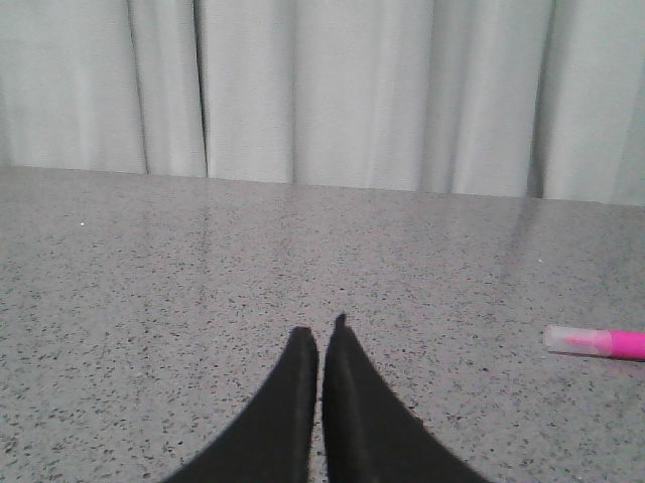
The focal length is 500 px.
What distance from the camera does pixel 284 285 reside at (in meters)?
0.364

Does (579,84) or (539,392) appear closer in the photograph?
(539,392)

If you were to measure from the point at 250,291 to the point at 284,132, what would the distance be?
301 millimetres

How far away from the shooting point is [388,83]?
558 mm

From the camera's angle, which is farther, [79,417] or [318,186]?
[318,186]

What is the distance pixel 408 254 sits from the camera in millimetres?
434

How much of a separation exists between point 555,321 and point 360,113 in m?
0.352

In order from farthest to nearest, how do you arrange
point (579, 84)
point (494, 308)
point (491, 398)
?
point (579, 84)
point (494, 308)
point (491, 398)

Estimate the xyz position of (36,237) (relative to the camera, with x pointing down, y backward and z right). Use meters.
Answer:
(0.014, -0.423, -0.242)

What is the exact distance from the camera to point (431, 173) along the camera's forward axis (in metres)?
0.635

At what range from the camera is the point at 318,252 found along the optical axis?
0.426m

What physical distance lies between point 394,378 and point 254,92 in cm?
41.3

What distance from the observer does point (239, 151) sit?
2.005ft

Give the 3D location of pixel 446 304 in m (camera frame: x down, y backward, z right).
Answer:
(0.059, -0.352, 0.088)

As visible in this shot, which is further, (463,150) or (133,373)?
(463,150)

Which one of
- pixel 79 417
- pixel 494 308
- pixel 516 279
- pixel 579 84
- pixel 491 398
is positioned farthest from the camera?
pixel 579 84

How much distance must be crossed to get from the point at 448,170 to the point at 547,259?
0.216 m

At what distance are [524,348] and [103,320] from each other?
25.9 centimetres

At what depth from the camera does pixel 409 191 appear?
617 mm

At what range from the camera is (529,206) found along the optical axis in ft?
1.921

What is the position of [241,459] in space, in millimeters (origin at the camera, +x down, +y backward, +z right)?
(31, -64, -11)

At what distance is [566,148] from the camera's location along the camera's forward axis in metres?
0.608

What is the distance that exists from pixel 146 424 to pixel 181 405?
0.018m
